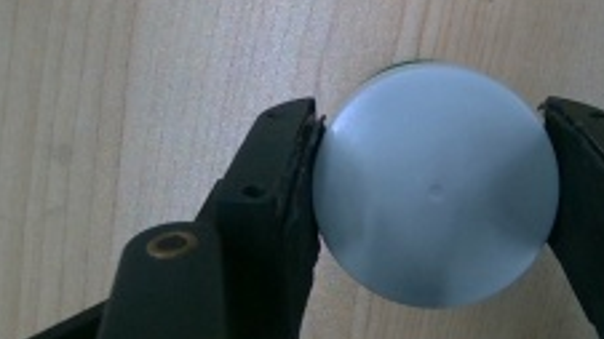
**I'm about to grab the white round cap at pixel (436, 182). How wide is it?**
3.8 cm

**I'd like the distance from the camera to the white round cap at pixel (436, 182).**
9.0 cm

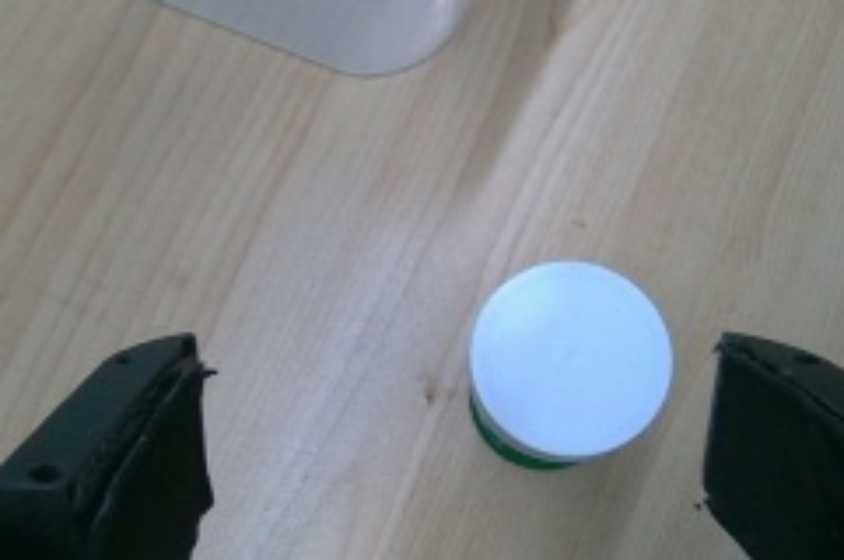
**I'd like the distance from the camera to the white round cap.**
15.3 cm

